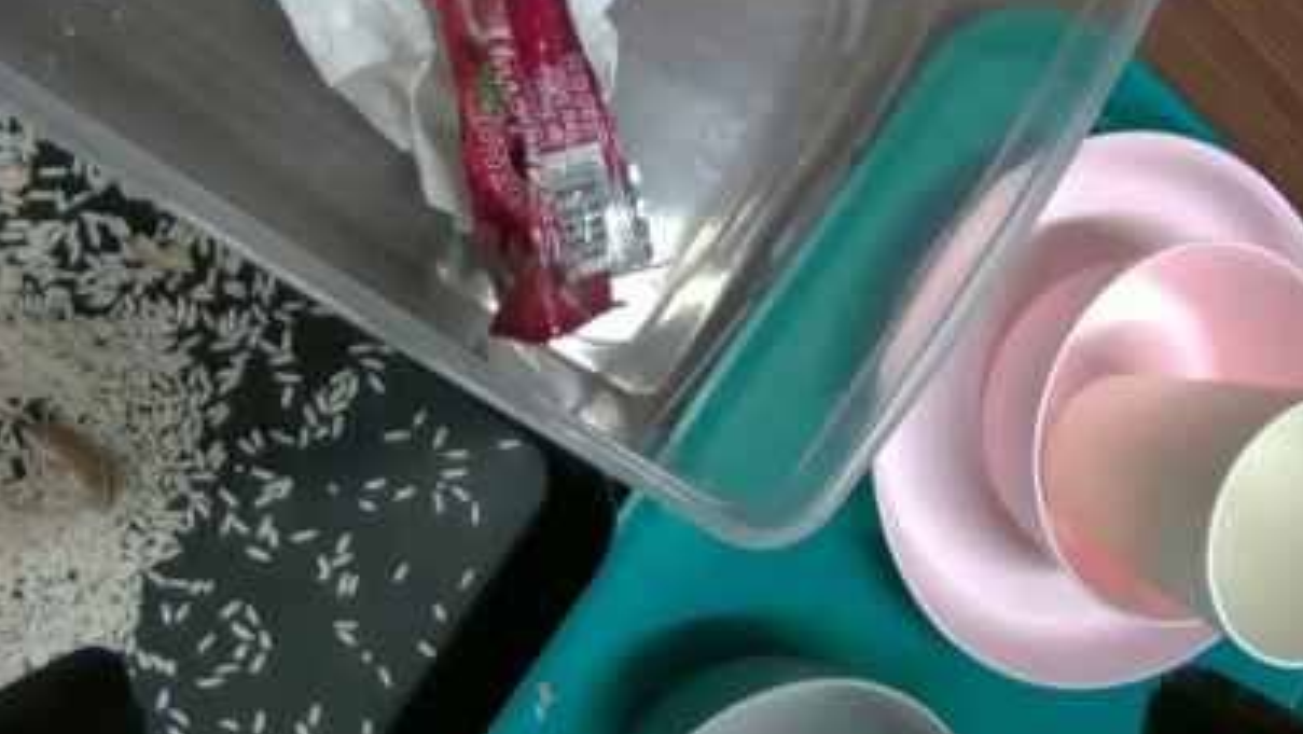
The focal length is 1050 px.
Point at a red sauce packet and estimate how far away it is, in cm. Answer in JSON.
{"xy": [554, 208], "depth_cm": 26.9}
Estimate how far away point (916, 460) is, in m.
0.34
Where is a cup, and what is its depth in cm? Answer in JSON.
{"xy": [1249, 489], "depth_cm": 27.3}
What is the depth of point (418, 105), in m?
0.26
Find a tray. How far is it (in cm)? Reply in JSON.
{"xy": [696, 603], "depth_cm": 33.4}
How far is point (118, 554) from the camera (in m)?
0.28
